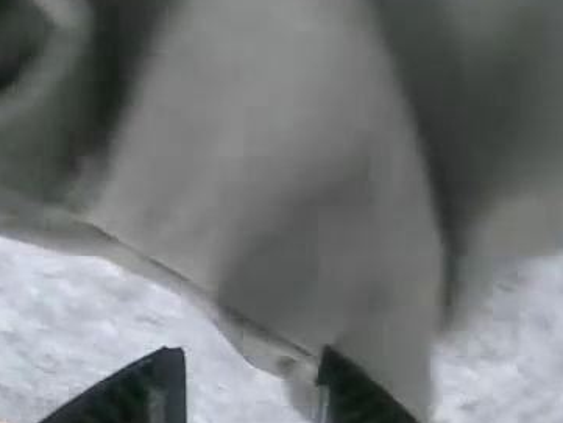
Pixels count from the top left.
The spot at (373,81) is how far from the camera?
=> The spot at (373,81) has a depth from the camera of 135 mm.
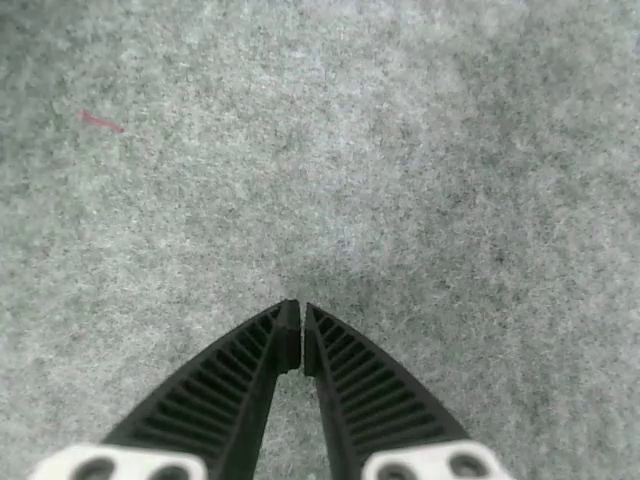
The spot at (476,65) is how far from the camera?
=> The spot at (476,65) has a depth from the camera of 172 mm.
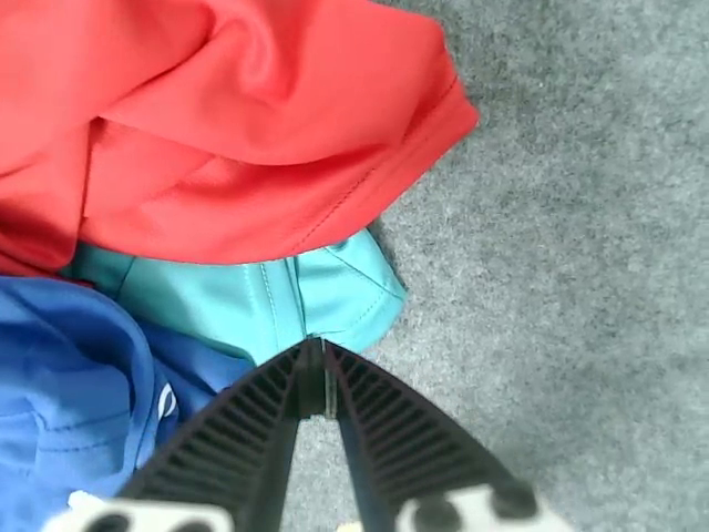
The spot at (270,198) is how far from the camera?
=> The spot at (270,198) has a depth from the camera of 163 mm.
